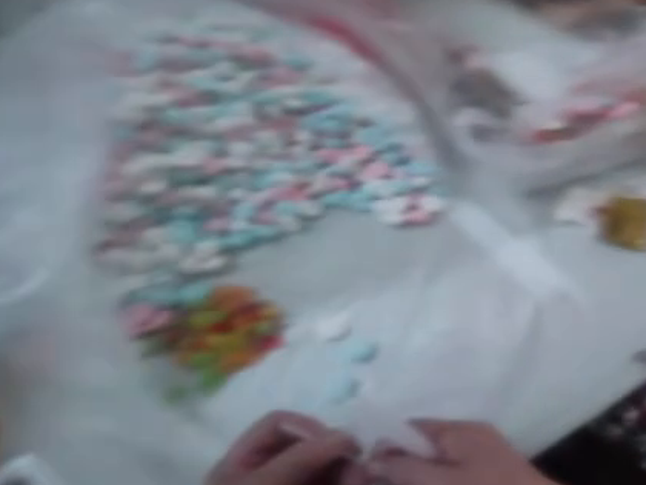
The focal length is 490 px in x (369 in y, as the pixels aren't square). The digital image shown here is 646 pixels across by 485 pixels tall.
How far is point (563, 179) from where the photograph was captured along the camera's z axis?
0.50 meters

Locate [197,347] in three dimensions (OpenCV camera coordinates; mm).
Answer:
(-100, 120, 504)

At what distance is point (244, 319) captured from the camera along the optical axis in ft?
1.69

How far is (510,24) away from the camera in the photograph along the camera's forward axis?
2.444 feet

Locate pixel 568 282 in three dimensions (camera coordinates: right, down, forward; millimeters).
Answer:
(236, 54, 442)

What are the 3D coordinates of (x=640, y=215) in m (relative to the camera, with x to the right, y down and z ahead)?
(0.326, -0.035, 0.443)

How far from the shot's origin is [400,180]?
1.837 feet

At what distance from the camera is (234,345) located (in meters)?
0.50

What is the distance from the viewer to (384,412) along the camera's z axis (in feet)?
1.38

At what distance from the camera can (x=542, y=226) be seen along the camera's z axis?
0.49 metres

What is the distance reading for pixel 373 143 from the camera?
22.81 inches

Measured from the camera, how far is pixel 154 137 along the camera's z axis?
588 millimetres
